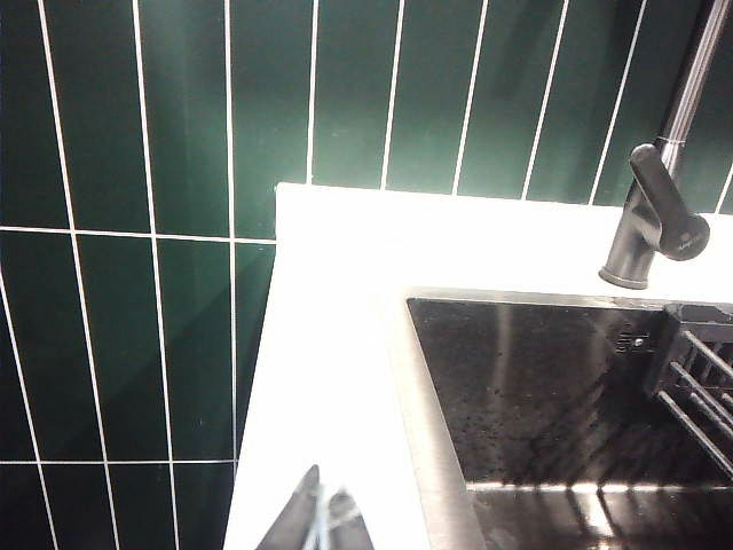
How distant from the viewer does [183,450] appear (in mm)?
657

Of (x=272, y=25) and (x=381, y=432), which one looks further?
(x=272, y=25)

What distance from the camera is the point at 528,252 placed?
57.1 centimetres

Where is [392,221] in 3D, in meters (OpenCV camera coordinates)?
(0.017, -0.057, 0.545)

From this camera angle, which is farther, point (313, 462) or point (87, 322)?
point (87, 322)

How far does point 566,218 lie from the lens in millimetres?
567

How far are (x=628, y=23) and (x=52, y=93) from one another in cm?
54.1

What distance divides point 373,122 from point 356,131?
0.019m

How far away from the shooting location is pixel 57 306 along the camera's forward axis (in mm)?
561

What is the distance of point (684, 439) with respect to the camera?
1.719 feet

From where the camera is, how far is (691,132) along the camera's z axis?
0.552 meters

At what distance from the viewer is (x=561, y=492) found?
0.530 m

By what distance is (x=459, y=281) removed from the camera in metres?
0.488

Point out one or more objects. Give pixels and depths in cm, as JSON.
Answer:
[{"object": "green tiled wall", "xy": [139, 229], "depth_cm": 53.5}, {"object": "sink", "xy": [550, 401], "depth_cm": 49.3}]

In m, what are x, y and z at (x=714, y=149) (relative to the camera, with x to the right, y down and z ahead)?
(0.364, -0.137, 0.563)

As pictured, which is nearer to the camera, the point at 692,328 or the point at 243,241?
the point at 692,328

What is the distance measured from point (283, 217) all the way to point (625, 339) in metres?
0.346

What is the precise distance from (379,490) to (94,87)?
0.441 metres
